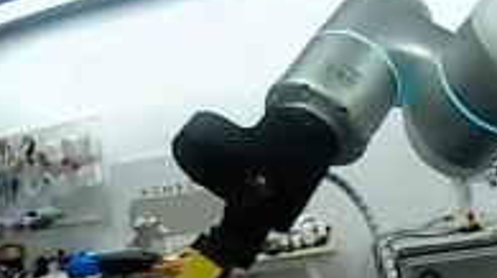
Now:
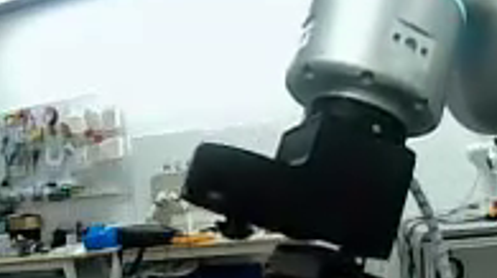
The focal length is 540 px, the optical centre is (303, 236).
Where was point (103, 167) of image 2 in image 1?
[81, 194]
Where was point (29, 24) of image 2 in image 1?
[3, 53]
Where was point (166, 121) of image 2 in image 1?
[141, 146]
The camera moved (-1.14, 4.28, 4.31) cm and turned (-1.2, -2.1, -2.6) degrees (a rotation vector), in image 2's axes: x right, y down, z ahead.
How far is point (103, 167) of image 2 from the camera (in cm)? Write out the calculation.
Same point in image 1: (81, 194)
Lens distortion: too large to triangulate
Estimated depth: about 317.6 cm
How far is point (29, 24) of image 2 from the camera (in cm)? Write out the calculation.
Same point in image 1: (3, 53)
Lens distortion: too large to triangulate
Estimated depth: about 324.6 cm
